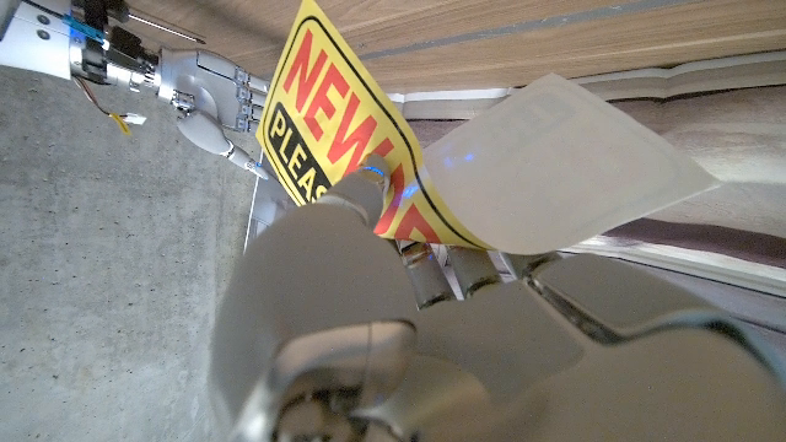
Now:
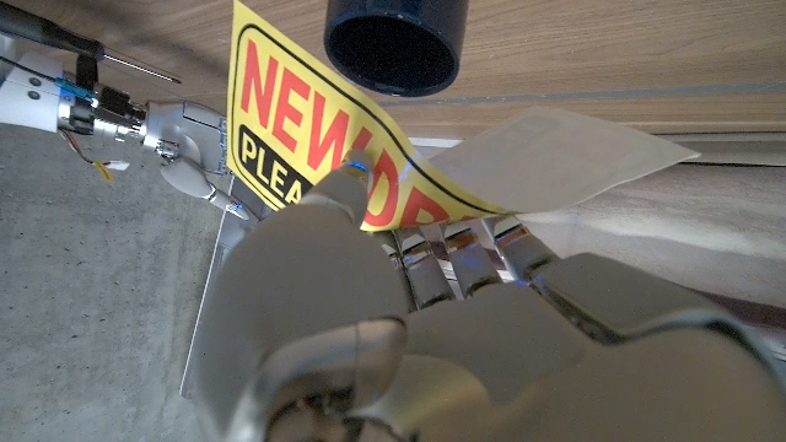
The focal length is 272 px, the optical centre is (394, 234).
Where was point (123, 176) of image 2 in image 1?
[161, 151]
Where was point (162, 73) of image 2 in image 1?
[185, 32]
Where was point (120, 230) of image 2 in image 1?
[162, 204]
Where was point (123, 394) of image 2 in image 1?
[176, 358]
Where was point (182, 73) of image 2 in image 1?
[203, 31]
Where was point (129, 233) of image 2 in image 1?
[170, 208]
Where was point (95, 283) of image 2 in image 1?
[143, 255]
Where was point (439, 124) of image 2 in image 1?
[479, 68]
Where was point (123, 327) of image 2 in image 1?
[171, 296]
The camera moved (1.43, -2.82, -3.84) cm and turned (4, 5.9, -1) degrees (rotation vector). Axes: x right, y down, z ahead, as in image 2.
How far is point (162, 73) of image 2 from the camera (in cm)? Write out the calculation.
Match in image 1: (185, 32)
Lens distortion: small, but non-square pixels can throw off triangulation
Estimated depth ≈ 52.3 cm
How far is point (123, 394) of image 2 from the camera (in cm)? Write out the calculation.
Match in image 1: (176, 358)
Lens distortion: small, but non-square pixels can throw off triangulation
Estimated depth ≈ 80.4 cm
